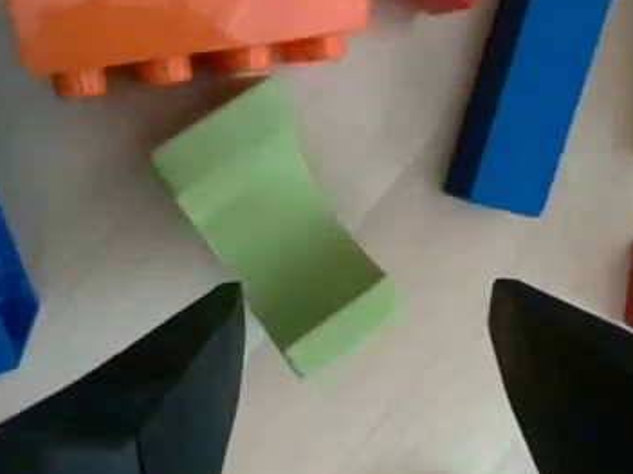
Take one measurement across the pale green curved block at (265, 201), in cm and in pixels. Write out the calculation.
True size ≈ 5.8 cm
Edges: (211, 114), (356, 347)
Size in the image = sqrt((356 - 211)^2 + (347 - 114)^2) = 274 px
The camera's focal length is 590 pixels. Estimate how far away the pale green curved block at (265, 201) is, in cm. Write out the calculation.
Distance = focal length * true size / size in the image = 590 * 5.8 / 274 = 12.5 cm
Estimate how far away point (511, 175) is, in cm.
15.3
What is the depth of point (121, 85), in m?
0.133
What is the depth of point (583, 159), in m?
0.176
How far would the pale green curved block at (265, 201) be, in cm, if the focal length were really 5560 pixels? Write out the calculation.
Distance = focal length * true size / size in the image = 5560 * 5.8 / 274 = 117.7 cm
